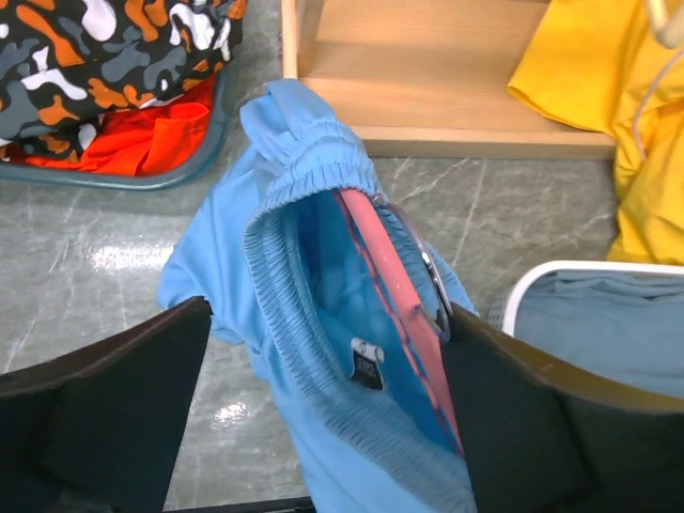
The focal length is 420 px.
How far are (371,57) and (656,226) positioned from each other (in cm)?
39.6

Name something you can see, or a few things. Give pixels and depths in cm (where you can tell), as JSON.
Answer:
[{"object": "hanger", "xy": [393, 283]}, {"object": "grey tray", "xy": [208, 138], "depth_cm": 39.3}]

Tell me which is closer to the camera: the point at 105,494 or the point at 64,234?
the point at 105,494

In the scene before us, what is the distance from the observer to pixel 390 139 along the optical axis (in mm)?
463

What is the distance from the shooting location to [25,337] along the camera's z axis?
0.42m

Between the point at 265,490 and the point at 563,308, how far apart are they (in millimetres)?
396

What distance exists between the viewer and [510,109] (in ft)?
1.79

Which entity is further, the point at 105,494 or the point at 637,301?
the point at 637,301

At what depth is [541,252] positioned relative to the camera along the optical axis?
1.774 feet

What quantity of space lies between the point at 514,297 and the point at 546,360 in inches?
14.41

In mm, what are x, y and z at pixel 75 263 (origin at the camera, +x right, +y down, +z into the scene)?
(-280, 4, 437)

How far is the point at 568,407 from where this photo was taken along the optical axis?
6.4cm

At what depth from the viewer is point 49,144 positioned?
14.54 inches

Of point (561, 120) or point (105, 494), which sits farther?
point (561, 120)

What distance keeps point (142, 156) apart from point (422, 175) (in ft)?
1.04

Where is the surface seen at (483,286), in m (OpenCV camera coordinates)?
(0.178, 0.035, 0.521)

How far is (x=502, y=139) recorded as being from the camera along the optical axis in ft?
1.60

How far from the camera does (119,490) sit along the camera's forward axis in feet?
0.29
